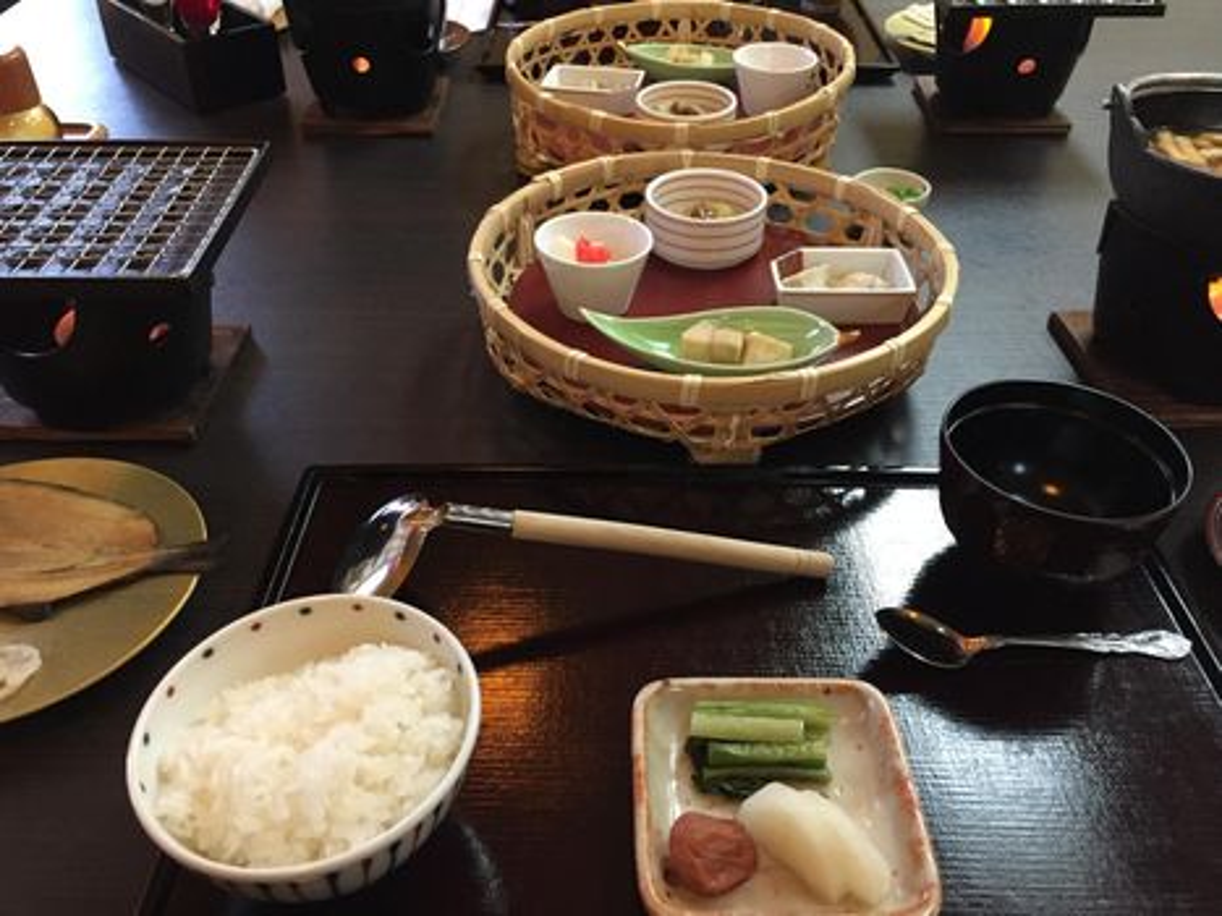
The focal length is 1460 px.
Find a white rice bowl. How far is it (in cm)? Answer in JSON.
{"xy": [307, 747], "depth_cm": 55.2}
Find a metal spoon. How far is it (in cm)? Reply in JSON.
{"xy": [419, 516], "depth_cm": 66.4}
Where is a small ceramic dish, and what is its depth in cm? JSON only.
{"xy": [739, 317], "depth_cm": 75.5}
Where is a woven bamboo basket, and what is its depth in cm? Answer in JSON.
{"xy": [710, 396], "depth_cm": 67.3}
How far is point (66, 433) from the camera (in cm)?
75.6
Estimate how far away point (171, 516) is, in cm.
67.7
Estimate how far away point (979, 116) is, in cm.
109.5
